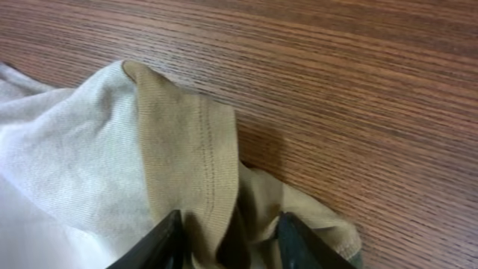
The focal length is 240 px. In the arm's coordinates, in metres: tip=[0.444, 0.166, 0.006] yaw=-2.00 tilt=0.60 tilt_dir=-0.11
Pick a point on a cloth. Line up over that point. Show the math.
Cloth: at (118, 145)
Going straight down, the gripper lands at: (236, 222)
Gap right in the picture ≈ -0.055 m
Gap up in the picture ≈ 0.031 m
Picture right, in the arm's axes = (cos(yaw), sin(yaw)) = (cos(-2.00), sin(-2.00)) = (-0.416, -0.909)
Picture up, in the arm's axes = (-sin(yaw), cos(yaw)) = (0.909, -0.416)
Move = gap right × picture right + gap up × picture up = -0.055 × (-0.416, -0.909) + 0.031 × (0.909, -0.416) = (0.051, 0.037) m
New position = tip + move = (0.444, 0.166) + (0.051, 0.037) = (0.495, 0.203) m
Distance to move = √(0.051² + 0.037²) = 0.063 m
Lined up before moving (within 0.02 m)? 0.063 ≥ 0.02, so no
